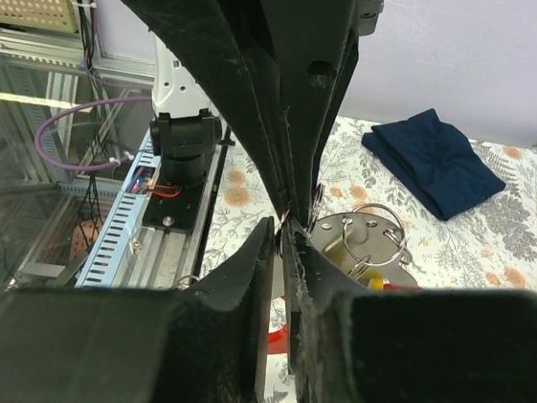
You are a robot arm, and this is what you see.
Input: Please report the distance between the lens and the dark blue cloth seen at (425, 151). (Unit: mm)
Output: 676 mm
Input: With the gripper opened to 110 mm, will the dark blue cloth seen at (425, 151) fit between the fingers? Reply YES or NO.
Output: NO
